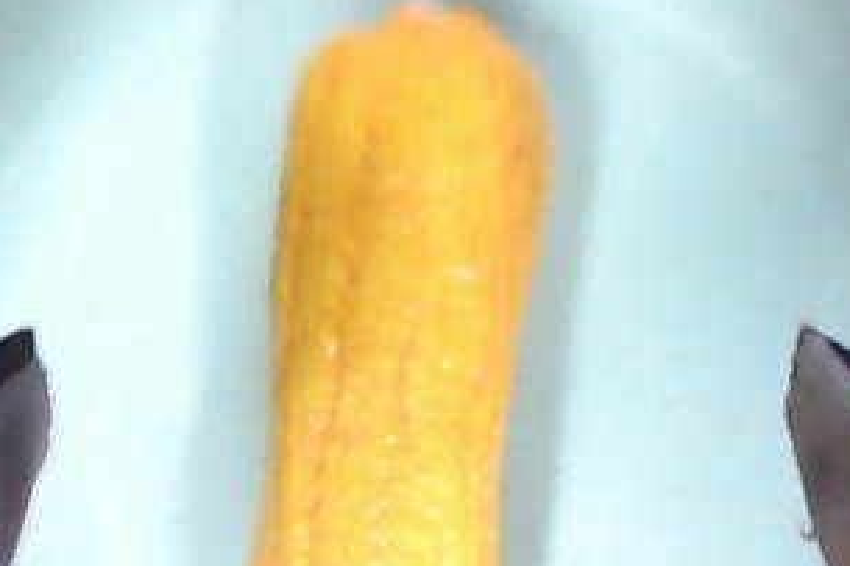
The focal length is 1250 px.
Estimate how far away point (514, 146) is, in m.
0.175
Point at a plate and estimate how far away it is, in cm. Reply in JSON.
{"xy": [817, 12], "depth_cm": 20.0}
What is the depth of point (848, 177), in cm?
20.4
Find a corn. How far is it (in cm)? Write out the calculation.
Location: (402, 372)
Edges: (271, 390), (507, 416)
Span in pixels = sqrt((507 - 271)^2 + (416 - 390)^2) = 237 px
Real span ≈ 3.3 cm
Depth = focal length * real span / span in pixels = 1250 * 3.3 / 237 = 17.4 cm
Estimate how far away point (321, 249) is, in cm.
17.4
